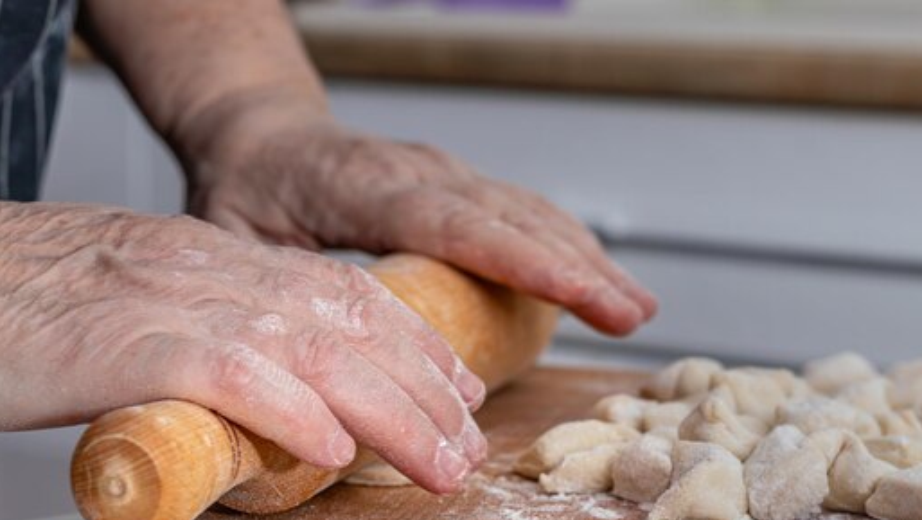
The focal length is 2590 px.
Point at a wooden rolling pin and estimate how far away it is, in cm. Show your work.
Position in the image: (254, 472)
Edges: (81, 511), (545, 303)
Size in the image = √((545 − 81)² + (511 − 303)²) = 508 px
True size ≈ 18.4 cm
Depth = focal length × true size ÷ size in the image = 2590 × 18.4 ÷ 508 = 93.8 cm
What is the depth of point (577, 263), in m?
1.276
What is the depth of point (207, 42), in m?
1.416
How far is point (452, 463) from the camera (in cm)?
100.2
